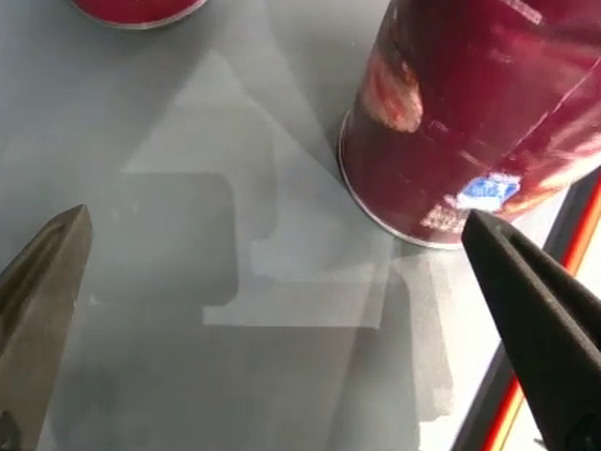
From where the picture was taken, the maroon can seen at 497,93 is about 96 mm away.
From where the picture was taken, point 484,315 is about 159 mm away.
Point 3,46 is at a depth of 184 mm.
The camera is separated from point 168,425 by 141 mm.
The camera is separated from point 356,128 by 149 mm.
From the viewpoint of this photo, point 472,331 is 157 mm away.
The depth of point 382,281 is 160 mm.
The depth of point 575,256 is 168 mm.
